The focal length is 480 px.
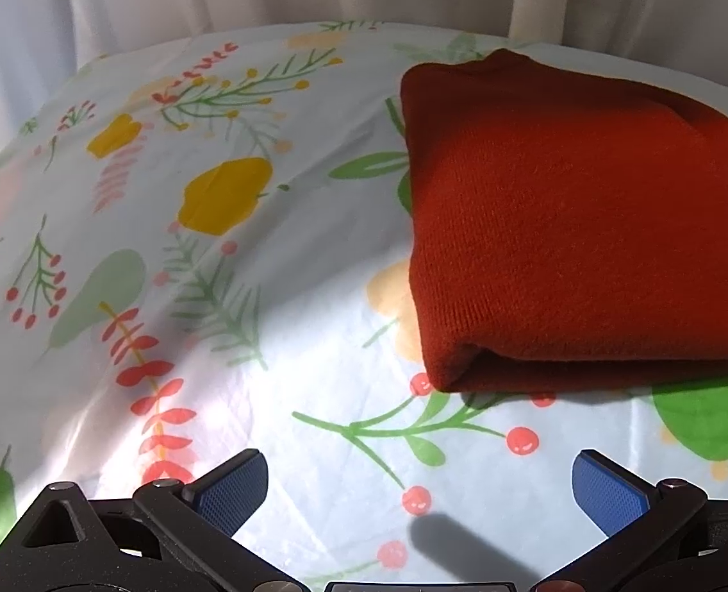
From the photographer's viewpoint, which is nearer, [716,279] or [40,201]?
[716,279]

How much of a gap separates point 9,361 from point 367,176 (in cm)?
28.4

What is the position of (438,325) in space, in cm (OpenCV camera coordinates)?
(3.0, 1.2, 19.3)

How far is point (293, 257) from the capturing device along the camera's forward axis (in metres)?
0.28

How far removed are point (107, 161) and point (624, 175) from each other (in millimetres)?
404

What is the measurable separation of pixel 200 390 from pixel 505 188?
0.18m

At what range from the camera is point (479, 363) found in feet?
0.67

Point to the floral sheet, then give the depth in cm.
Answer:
[161, 274], 29.1 cm

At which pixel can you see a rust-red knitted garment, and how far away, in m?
[603,222], 0.204 m

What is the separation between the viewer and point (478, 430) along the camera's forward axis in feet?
0.68

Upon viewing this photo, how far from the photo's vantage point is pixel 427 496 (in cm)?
19.4

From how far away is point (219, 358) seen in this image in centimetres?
24.9

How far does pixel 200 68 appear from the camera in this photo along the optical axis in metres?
0.45

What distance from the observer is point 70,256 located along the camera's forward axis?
32.0 cm

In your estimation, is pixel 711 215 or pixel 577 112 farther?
pixel 577 112

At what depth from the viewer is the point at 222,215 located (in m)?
0.31

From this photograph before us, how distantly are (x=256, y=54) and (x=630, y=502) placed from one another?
483 millimetres

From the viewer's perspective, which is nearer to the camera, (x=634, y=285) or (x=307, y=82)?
(x=634, y=285)

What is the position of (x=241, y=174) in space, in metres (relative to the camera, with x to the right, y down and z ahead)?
(-0.089, -0.087, 0.334)
